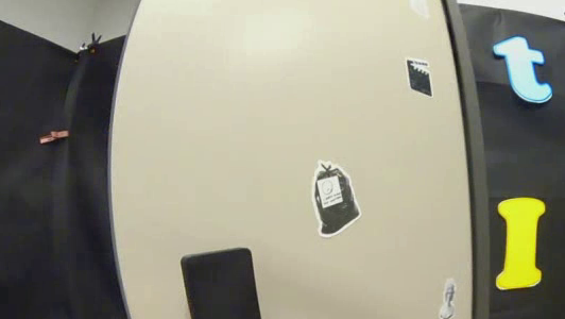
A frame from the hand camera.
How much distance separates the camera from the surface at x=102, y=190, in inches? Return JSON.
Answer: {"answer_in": 39.5}
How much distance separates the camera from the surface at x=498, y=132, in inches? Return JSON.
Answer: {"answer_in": 34.9}
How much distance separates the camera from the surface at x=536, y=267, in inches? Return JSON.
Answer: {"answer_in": 31.1}
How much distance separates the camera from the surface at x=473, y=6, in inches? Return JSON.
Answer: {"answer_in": 38.1}
